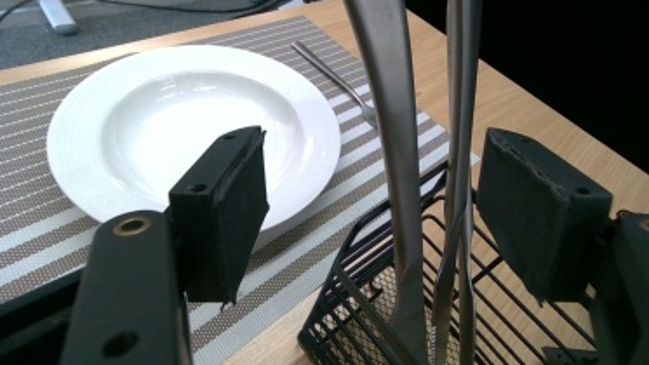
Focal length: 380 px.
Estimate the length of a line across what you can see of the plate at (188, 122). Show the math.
Actual size ≈ 20.9 cm
Edge pixels: (48, 126), (340, 145)
Size in the image = √((340 - 48)² + (145 - 126)²) = 293 px
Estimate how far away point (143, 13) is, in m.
1.568
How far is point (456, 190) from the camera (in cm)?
15.8
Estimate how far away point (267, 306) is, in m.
0.249
